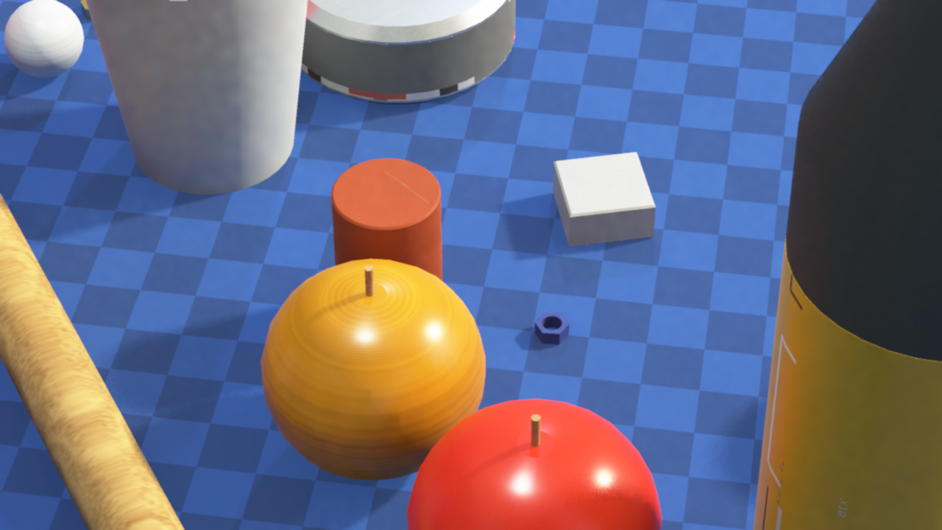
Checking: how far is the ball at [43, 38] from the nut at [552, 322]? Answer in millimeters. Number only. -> 220
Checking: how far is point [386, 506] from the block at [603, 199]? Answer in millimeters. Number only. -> 143
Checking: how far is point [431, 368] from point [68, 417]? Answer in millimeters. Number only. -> 112
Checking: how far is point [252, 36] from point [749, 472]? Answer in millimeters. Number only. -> 213
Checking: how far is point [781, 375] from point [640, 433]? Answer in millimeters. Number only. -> 150
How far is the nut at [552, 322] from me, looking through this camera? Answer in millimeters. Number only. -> 775
